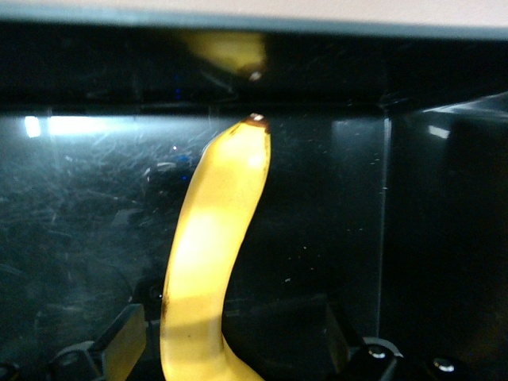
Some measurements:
vertical aim offset for the banana @ (209,261), gripper frame:
Up: 30 millimetres.
